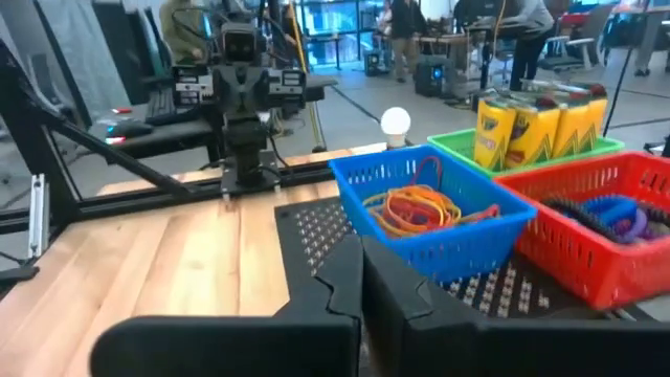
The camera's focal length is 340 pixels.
how about the spot at pixel 26,263, is it farther than 50in from the camera No.
how about the spot at pixel 137,257, is it farther than 50in from the camera No.
how about the spot at pixel 452,288, is it farther than 12in from the camera No.
how about the spot at pixel 587,294, is it farther than 17in from the camera No.
how about the spot at pixel 61,356, is it farther than 8in from the camera Yes.
how about the spot at pixel 123,95, is it farther than 350in from the camera No.
The spot at pixel 221,98 from the spot at pixel 123,95, distance? Use inches. Round it. Digits only. 219
Depth estimate for the spot at pixel 221,98, please. Use inches. Round it. Digits only. 18
